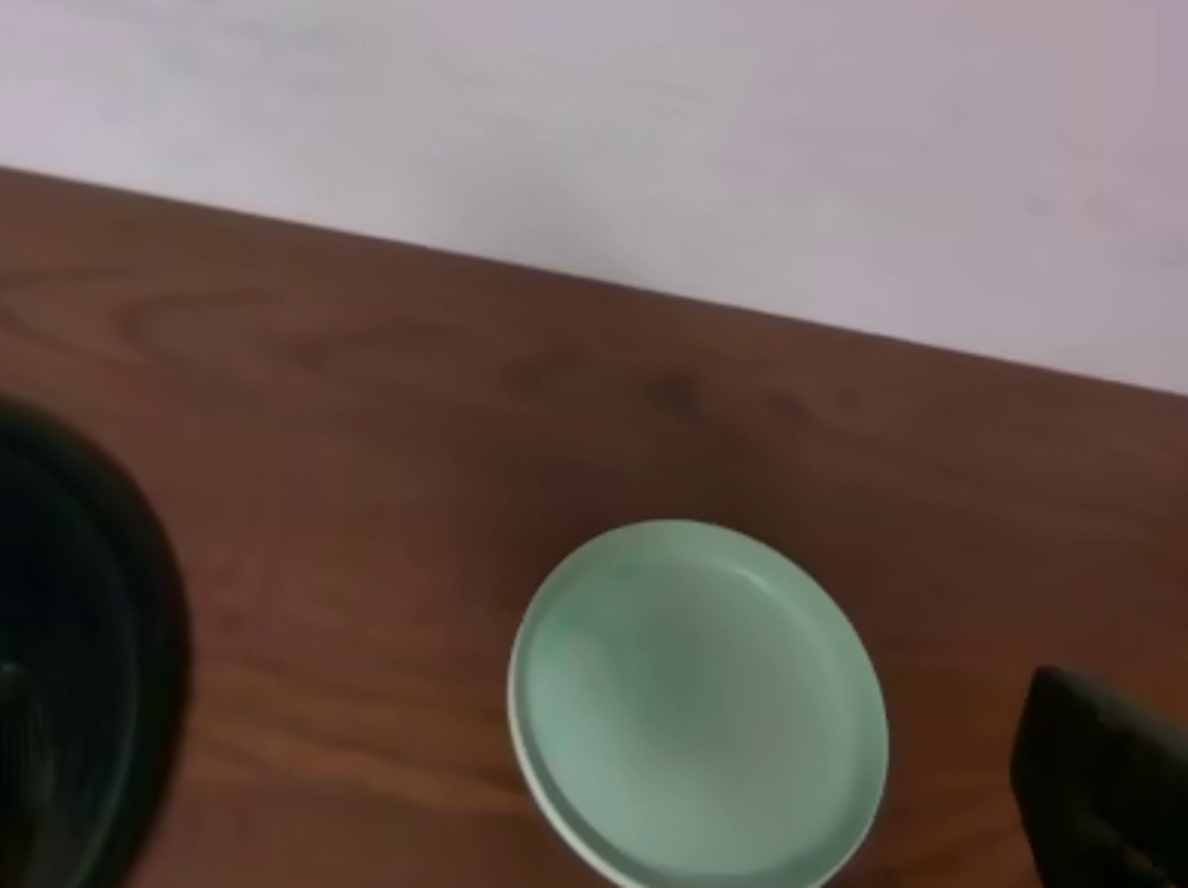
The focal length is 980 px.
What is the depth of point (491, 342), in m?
0.62
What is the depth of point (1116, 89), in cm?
50.7
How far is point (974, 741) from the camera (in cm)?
50.7
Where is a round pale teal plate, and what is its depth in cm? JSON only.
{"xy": [693, 684], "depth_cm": 49.5}
